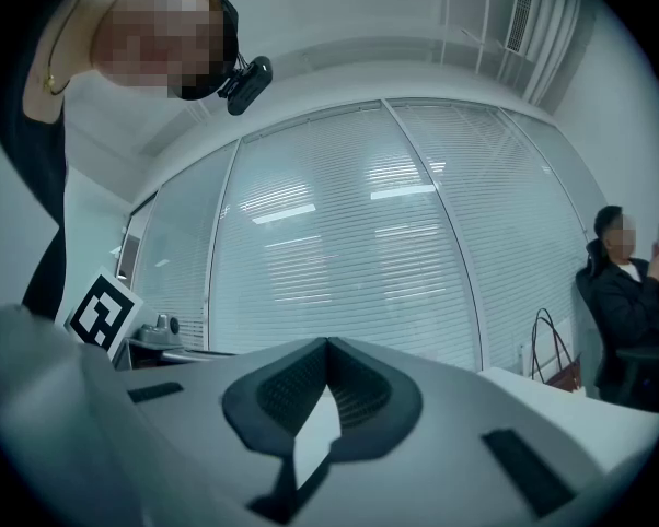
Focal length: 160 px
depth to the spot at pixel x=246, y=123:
101.0cm
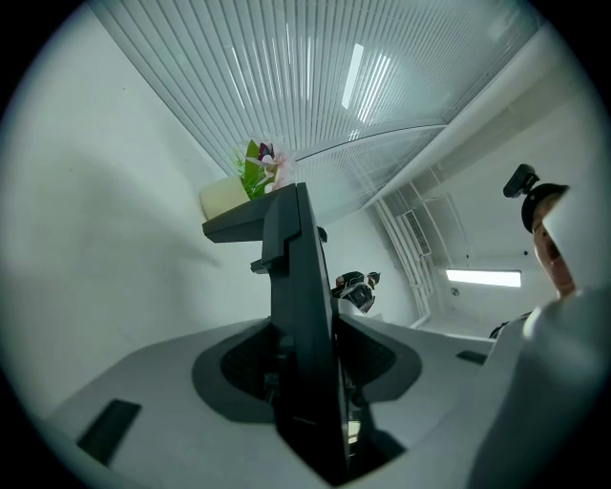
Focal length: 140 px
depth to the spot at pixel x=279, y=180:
22.5cm
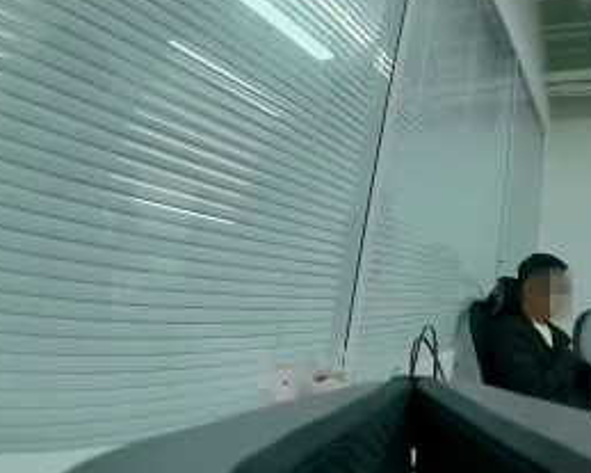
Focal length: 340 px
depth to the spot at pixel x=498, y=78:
129.0cm
